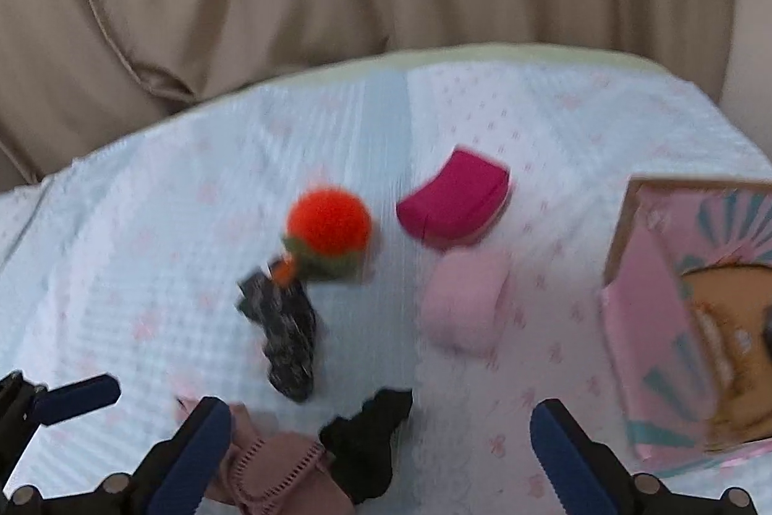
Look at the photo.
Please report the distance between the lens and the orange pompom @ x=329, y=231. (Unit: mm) Depth: 302 mm.
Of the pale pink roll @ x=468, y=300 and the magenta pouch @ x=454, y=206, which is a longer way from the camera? The magenta pouch is more distant.
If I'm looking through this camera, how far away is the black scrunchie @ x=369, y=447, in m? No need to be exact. 0.21 m from the camera.
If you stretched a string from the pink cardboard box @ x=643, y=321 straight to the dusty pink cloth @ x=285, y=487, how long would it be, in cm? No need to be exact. Around 24 cm, point to point.
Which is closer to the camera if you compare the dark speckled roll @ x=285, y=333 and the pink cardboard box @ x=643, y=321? The closer one is the pink cardboard box.
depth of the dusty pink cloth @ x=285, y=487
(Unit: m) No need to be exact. 0.20 m from the camera.
